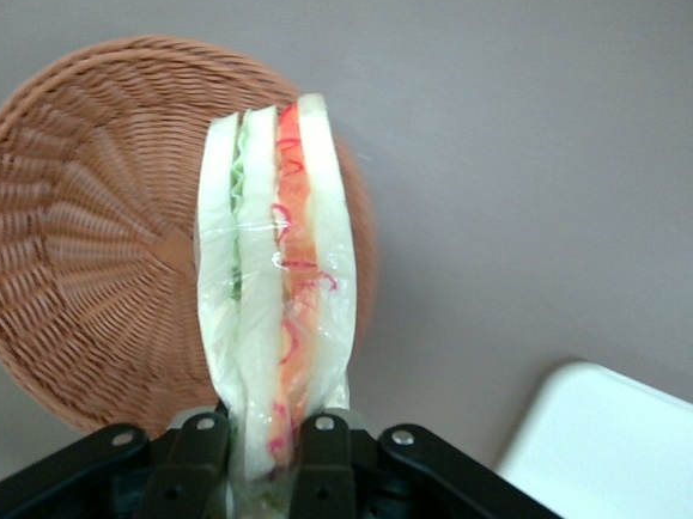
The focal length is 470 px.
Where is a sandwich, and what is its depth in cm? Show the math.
Location: (275, 281)
Edges: (197, 308), (355, 305)
Size in the image = sqrt((355 - 197)^2 + (308 - 305)^2) = 158 px
Actual size: about 4.6 cm
Depth = focal length * actual size / size in the image = 470 * 4.6 / 158 = 13.7 cm
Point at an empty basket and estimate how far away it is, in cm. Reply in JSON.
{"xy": [84, 256], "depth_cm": 36.5}
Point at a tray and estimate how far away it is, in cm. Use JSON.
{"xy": [597, 449], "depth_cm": 37.8}
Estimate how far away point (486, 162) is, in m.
0.352
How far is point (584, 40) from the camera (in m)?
0.336
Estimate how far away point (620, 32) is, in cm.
33.4
